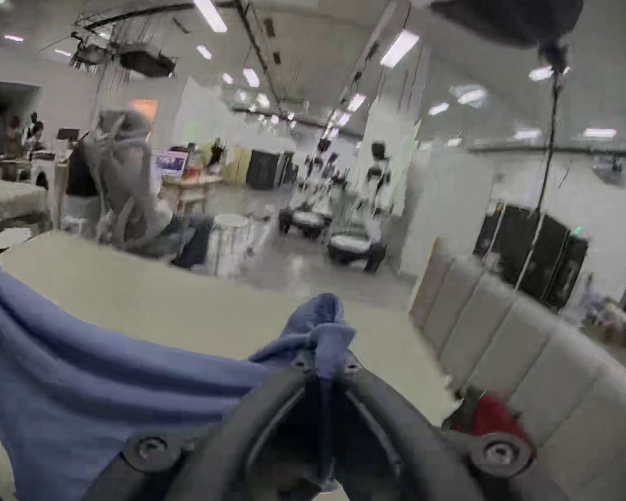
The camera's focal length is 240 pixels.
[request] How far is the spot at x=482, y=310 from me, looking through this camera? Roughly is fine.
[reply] It's roughly 0.6 metres from the lens.
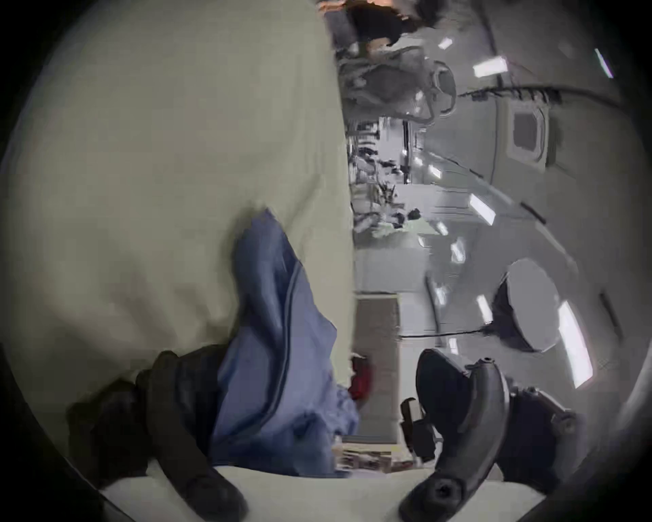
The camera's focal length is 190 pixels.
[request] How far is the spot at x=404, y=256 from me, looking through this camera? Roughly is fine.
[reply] It's roughly 3.4 metres from the lens.
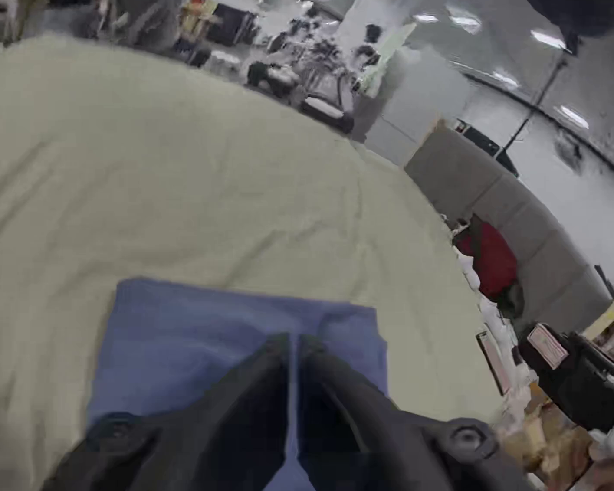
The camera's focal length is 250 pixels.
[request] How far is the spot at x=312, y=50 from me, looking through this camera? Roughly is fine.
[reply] It's roughly 2.8 metres from the lens.
